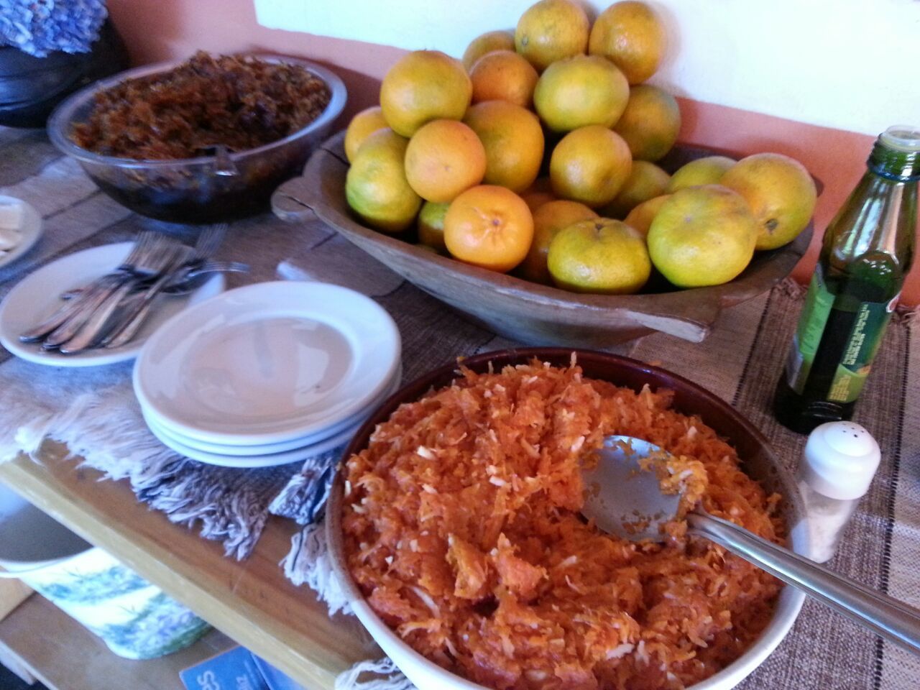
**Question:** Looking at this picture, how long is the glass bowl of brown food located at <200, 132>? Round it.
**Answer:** approximately 27 cm

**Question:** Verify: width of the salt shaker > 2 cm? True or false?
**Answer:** true

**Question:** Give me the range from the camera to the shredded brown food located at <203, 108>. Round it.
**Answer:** approximately 87 cm

